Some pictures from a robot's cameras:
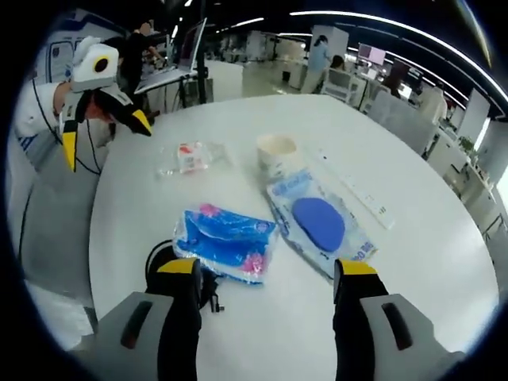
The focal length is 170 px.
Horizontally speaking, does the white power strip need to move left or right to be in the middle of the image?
left
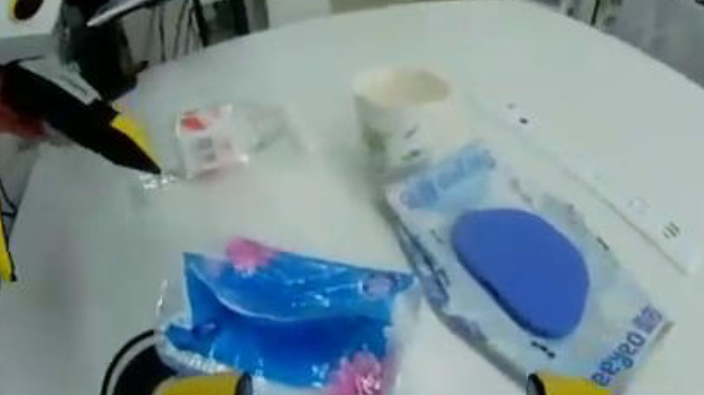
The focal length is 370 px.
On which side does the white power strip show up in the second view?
right
